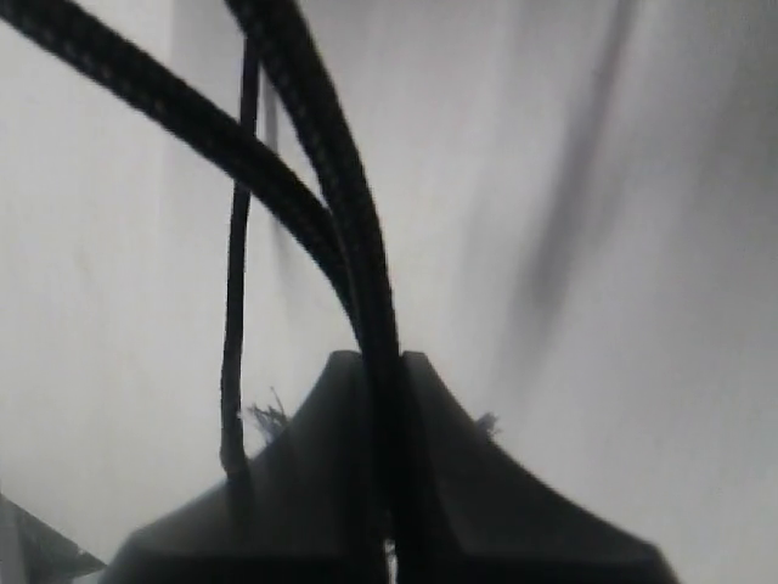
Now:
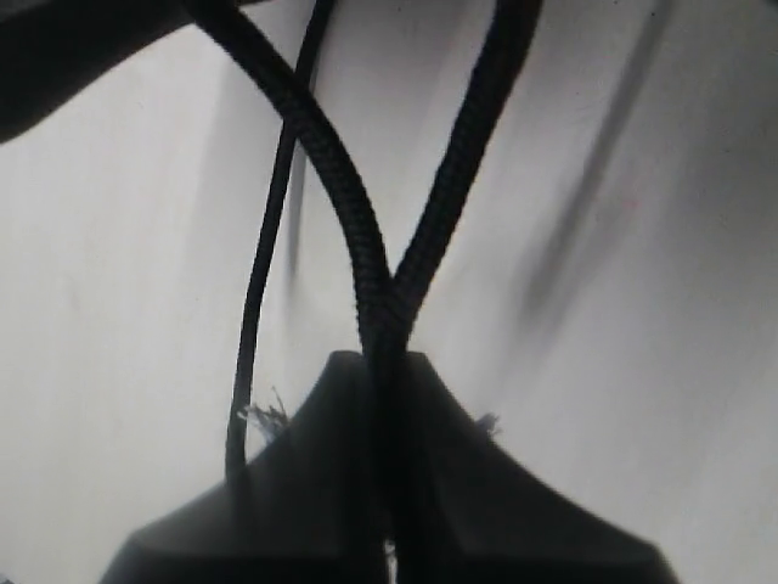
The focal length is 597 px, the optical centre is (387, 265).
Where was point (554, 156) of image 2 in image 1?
[534, 24]
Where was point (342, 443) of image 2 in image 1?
on the gripper
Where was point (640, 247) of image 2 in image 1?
[643, 115]
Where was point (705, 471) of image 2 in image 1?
[745, 361]
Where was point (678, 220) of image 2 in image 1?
[685, 74]
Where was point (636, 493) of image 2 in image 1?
[669, 395]
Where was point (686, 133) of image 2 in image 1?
out of view
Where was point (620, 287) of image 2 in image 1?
[626, 166]
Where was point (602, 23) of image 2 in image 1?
out of view
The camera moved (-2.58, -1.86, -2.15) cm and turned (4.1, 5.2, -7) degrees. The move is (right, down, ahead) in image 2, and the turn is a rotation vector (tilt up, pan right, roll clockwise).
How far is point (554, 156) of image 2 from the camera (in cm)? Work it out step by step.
Same point in image 1: (534, 24)
Lens distortion: small
Without the rotation = (534, 24) rotated by (-4.1, -5.2, 7) degrees = (499, 92)
Shift in y = 92 - 156 = -64 px
Pixels from centre = 92 - 265 = -173 px
Depth = (focal length · move down - pixels from centre · move ahead) / shift = (597 · (-1.86) - (-173) · (-2.15)) / (-64) = (-1110.42 - 371.95) / (-64) = -1482.37 / (-64) = 23.2 cm
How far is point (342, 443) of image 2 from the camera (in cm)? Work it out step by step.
Same point in image 1: it moves with the camera, so can't triangulate
Depth ≈ 8.0 cm
